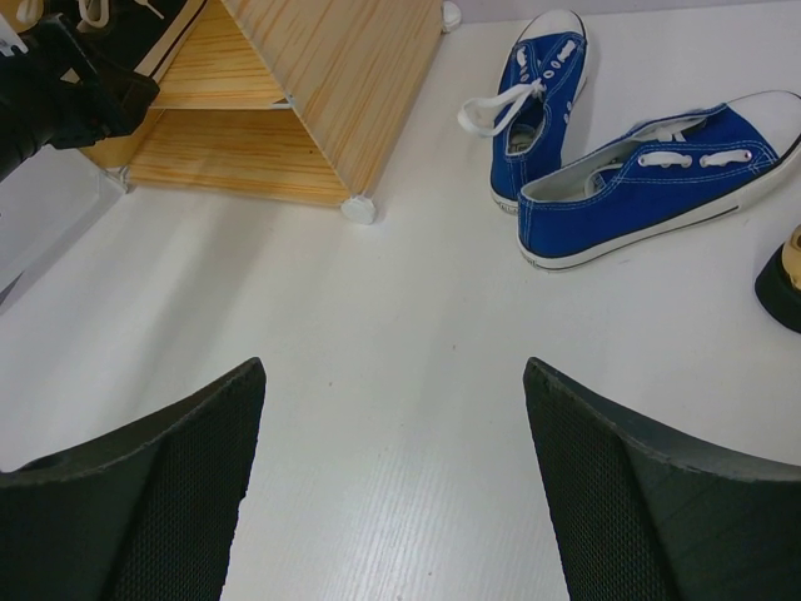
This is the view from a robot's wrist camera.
To get the blue sneaker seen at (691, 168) farther from the gripper, should someone slide it right or left in the camera image?
right
Which side of the blue sneaker do I nudge, left or right, so it ends up closer to the middle of the image?
right
Which half of a mirrored copy of this photo contains the shiny gold black-soled shoe, right or left?
left
Cutting the print down the middle and keeping only the right piece, would you still have most of the shiny gold black-soled shoe?
yes
